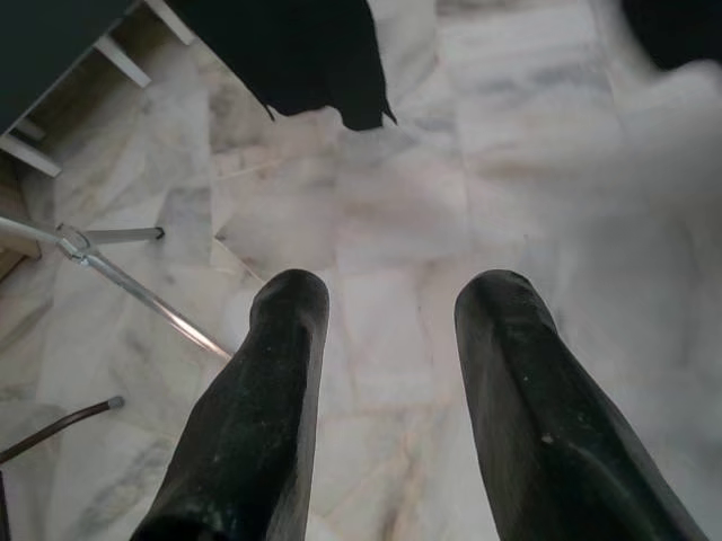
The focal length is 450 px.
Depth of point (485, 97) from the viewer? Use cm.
87.2 cm from the camera.
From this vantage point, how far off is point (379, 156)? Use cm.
91.7 cm, roughly.
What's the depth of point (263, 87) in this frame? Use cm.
82.4 cm from the camera.
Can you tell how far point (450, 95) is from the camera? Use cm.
Estimated at 90.4 cm.
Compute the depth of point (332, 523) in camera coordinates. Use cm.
That's 71.0 cm.
